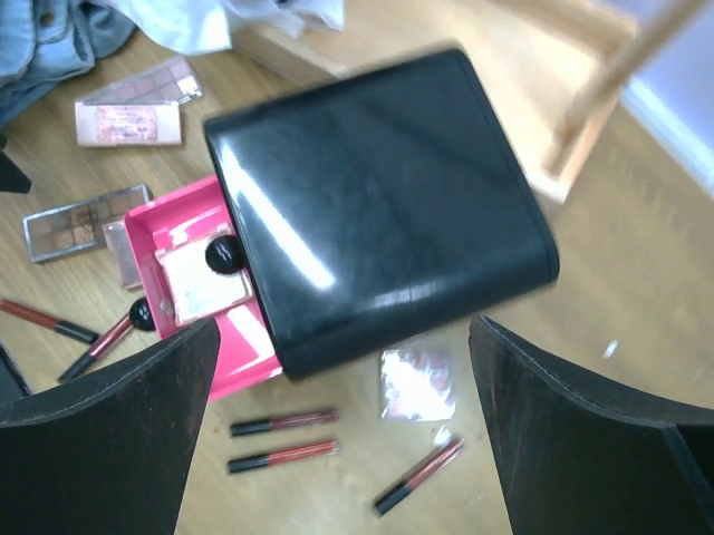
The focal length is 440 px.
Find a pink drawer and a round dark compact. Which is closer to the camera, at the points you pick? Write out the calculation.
Pink drawer: at (184, 279), depth ≈ 36.9 cm
Round dark compact: at (223, 254), depth ≈ 29.1 cm
Comparison: 29.1 < 36.9
Closer to the camera: round dark compact
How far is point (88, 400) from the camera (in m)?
0.082
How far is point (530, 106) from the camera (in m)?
0.497
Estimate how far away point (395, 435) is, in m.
0.425
